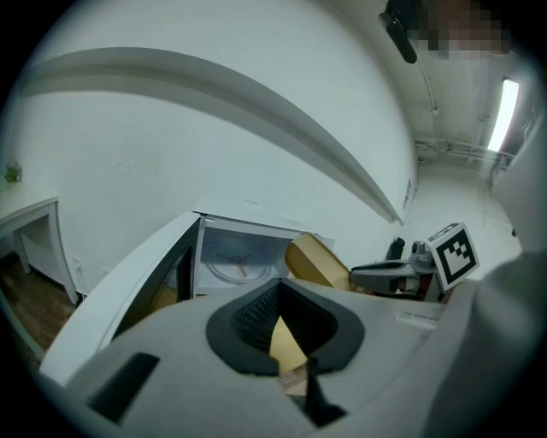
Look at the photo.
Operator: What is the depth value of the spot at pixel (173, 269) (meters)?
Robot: I'd say 0.128 m.
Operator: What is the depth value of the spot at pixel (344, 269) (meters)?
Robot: I'd say 0.204 m.
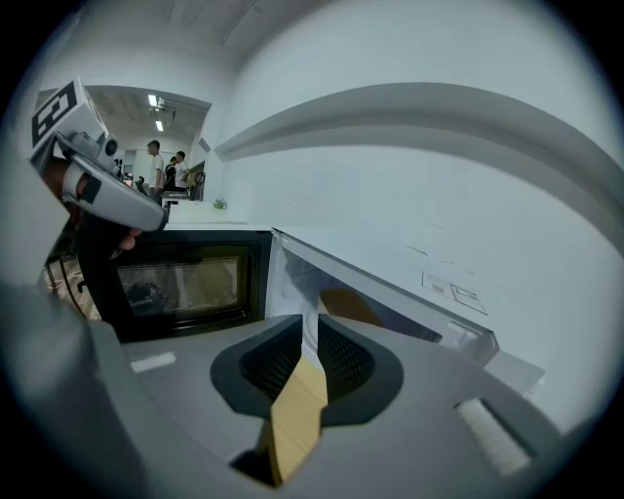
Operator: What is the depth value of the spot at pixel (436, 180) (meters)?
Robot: I'd say 0.376 m.
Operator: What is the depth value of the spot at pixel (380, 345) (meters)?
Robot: I'd say 0.062 m.
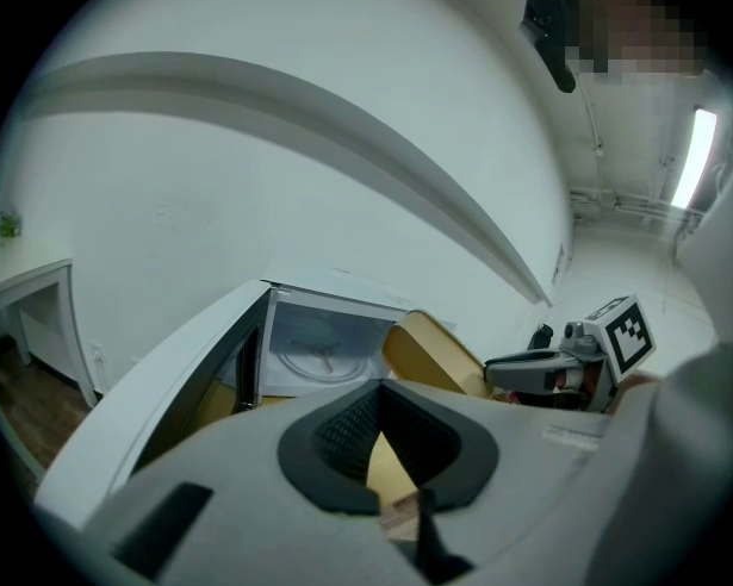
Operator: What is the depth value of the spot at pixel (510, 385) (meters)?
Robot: I'd say 0.148 m.
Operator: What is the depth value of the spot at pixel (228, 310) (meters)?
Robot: I'd say 0.144 m.
